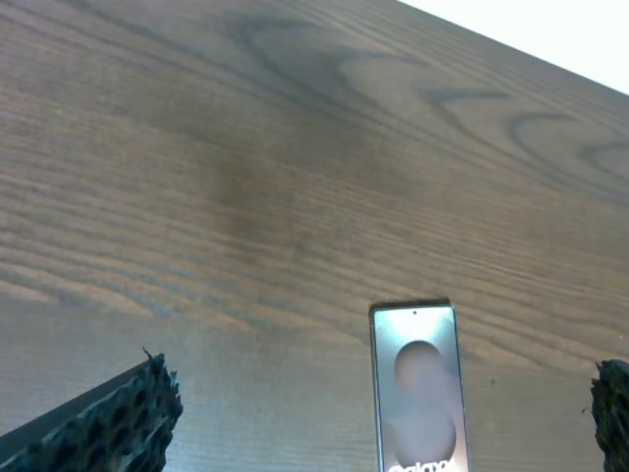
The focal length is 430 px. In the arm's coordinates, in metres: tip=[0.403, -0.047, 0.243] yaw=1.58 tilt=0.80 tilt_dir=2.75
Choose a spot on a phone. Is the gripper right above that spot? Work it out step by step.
Phone: pixel (418, 393)
Where the gripper would land: (253, 360)
Offset right in the picture ≈ 0.134 m
Offset up in the picture ≈ -0.026 m
Picture right, in the arm's axes = (cos(yaw), sin(yaw)) = (cos(1.58), sin(1.58)) = (-0.009, 1.000)
Picture up, in the arm's axes = (-sin(yaw), cos(yaw)) = (-1.000, -0.009)
Move = offset right × picture right + offset up × picture up = 0.134 × (-0.009, 1.000) + (-0.026) × (-1.000, -0.009) = (0.025, 0.134) m
New position = tip + move = (0.403, -0.047) + (0.025, 0.134) = (0.428, 0.087) m
Length of the move = √(0.025² + 0.134²) = 0.136 m
Lined up (within 0.02 m)? 0.136 ≥ 0.02, so no
